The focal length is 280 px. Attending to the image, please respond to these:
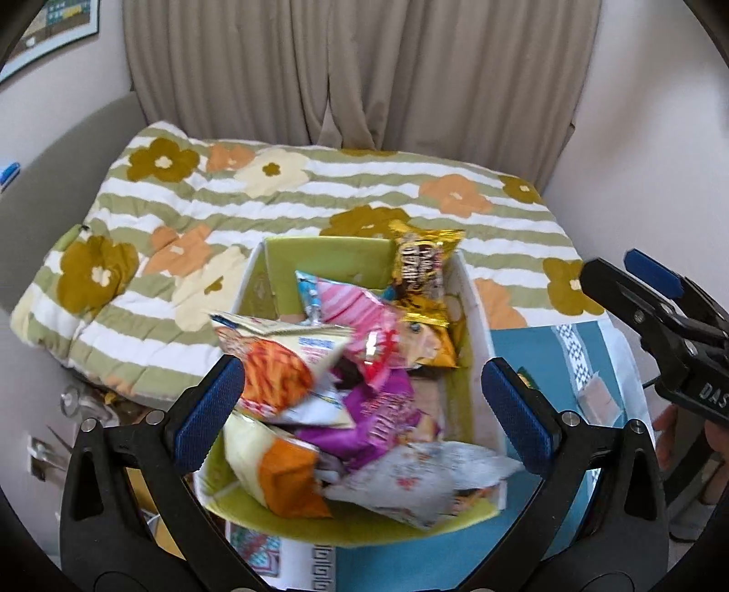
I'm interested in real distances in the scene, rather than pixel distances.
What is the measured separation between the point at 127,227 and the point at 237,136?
2.564 feet

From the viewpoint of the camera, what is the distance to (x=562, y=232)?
0.913 metres

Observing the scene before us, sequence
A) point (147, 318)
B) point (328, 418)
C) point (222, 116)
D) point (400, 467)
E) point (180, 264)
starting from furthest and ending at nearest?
point (222, 116) > point (180, 264) > point (147, 318) > point (328, 418) > point (400, 467)

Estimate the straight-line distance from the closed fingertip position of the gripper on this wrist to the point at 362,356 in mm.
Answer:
98

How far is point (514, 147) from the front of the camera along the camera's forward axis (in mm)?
1163

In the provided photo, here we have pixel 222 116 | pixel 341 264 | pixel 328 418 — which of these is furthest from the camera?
pixel 222 116

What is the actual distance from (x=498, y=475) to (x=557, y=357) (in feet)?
1.070

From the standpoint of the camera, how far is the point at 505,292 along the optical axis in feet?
2.305

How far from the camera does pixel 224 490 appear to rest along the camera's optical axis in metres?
0.168

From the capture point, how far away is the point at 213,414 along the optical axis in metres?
0.077

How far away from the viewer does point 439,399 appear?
0.328m

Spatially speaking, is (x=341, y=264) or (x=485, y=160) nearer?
(x=341, y=264)

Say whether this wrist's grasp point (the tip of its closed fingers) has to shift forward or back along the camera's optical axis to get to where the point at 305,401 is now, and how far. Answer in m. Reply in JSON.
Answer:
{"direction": "forward", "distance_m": 0.066}

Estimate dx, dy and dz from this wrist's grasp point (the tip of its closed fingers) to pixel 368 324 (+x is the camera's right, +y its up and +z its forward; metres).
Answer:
(0.005, -0.003, 0.102)

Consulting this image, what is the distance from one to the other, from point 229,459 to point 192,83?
140.8cm

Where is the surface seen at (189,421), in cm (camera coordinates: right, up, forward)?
(-5.1, -4.2, 6.3)

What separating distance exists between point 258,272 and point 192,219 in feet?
2.094

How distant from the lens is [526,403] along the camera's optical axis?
0.071 metres

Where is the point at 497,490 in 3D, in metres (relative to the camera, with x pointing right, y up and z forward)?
(0.112, -0.177, 0.165)

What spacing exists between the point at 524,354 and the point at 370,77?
112.1cm

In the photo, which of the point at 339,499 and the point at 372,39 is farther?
the point at 372,39

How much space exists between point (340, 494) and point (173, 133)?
130.7cm

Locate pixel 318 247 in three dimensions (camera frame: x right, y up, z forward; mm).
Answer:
(-54, 38, 334)

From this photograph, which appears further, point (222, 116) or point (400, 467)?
point (222, 116)

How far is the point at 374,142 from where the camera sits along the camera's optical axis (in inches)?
46.39

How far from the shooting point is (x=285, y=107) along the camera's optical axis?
106.0cm

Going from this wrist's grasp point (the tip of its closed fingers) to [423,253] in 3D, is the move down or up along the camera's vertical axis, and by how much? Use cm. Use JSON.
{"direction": "up", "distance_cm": 6.2}
